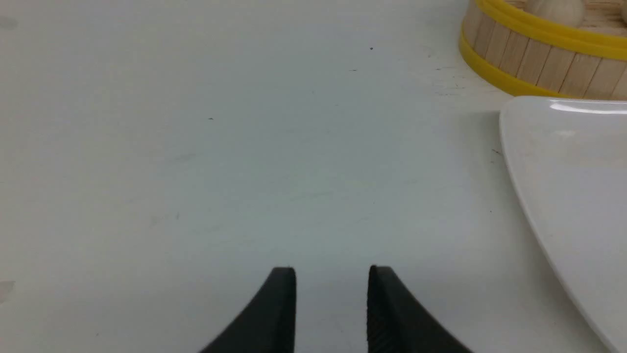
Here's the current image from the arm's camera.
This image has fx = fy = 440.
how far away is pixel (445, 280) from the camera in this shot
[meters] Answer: 0.25 m
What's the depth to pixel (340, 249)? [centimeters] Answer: 26 cm
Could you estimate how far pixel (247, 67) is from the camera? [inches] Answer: 16 in
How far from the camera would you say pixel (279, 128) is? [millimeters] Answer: 347 mm
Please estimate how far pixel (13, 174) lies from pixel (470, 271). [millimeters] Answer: 307 mm
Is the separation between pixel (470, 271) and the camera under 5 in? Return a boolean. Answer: false
